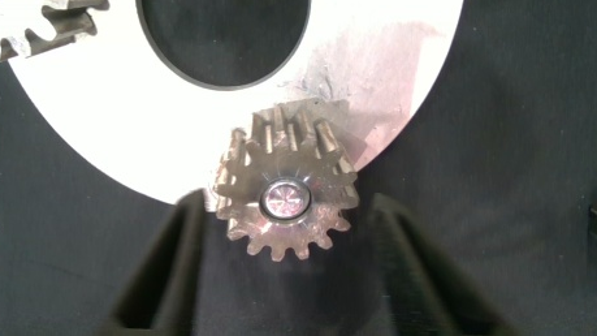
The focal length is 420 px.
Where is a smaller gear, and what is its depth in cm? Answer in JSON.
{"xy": [285, 198], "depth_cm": 11.1}
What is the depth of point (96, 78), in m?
0.133
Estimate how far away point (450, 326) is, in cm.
8.1
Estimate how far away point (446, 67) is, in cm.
13.5
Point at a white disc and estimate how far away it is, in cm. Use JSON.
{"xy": [98, 128], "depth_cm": 14.1}
